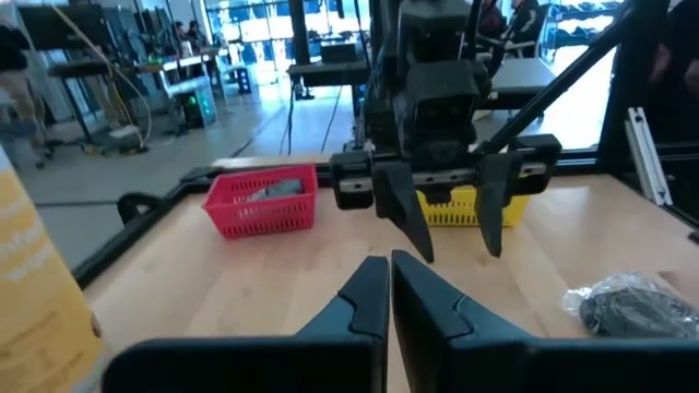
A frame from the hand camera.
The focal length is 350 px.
<question>Determine whether pixel column 132, row 43 is positioned farther from the camera than pixel column 595, row 293.</question>
<answer>Yes.</answer>
<question>Determine whether pixel column 229, row 112 is positioned farther from the camera than pixel column 30, row 78.</question>
<answer>Yes.</answer>
<question>Determine whether pixel column 628, row 66 is positioned farther from the camera than pixel column 66, row 31.</question>
<answer>No.</answer>
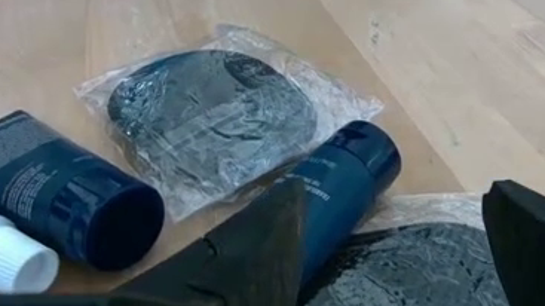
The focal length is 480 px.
<question>Determine whether pixel column 336, row 278 is positioned farther from the camera than pixel column 535, row 277.</question>
<answer>Yes.</answer>
<question>Determine whether pixel column 468, row 165 is positioned farther from the camera than pixel column 72, row 94.</question>
<answer>No.</answer>
<question>Determine whether pixel column 232, row 24 is positioned farther from the camera than pixel column 513, row 104.</question>
<answer>Yes.</answer>
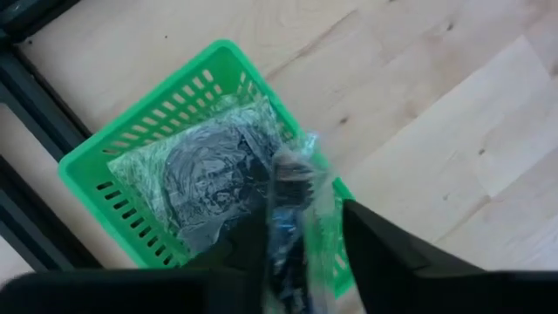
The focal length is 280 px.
<question>Determine whether pixel column 365, row 226 is positioned farther from the camera than pixel column 407, row 93.</question>
<answer>No.</answer>
<question>Determine whether pixel column 200, row 20 is positioned farther from the camera than pixel column 248, row 196.</question>
<answer>Yes.</answer>
<question>Determine whether pixel column 304, row 254 is positioned farther from the camera than pixel column 357, row 190.</question>
<answer>No.</answer>
